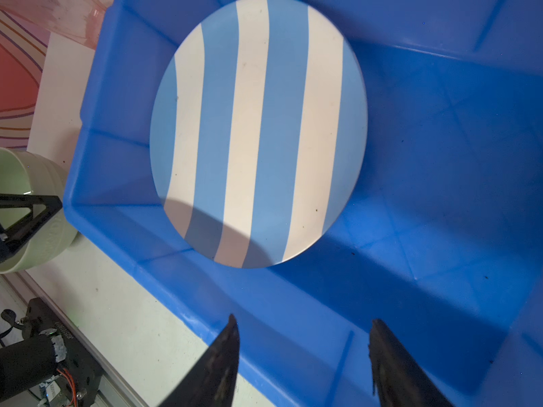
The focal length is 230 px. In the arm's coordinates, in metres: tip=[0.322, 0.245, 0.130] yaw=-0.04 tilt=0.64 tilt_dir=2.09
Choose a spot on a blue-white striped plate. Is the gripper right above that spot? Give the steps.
Blue-white striped plate: at (256, 134)
Going straight down, the gripper lands at: (349, 272)
Error right in the picture ≈ -0.066 m
Error up in the picture ≈ 0.108 m
Picture right, in the arm's axes = (cos(yaw), sin(yaw)) = (cos(-0.04), sin(-0.04)) = (0.999, -0.040)
Picture up, in the arm's axes = (-sin(yaw), cos(yaw)) = (0.040, 0.999)
Move = error right × picture right + error up × picture up = -0.066 × (0.999, -0.040) + 0.108 × (0.040, 0.999) = (-0.062, 0.111) m
New position = tip + move = (0.322, 0.245) + (-0.062, 0.111) = (0.260, 0.356) m
Length of the move = √((-0.062)² + 0.111²) = 0.127 m
Lined up (within 0.02 m)? 0.127 ≥ 0.02, so no
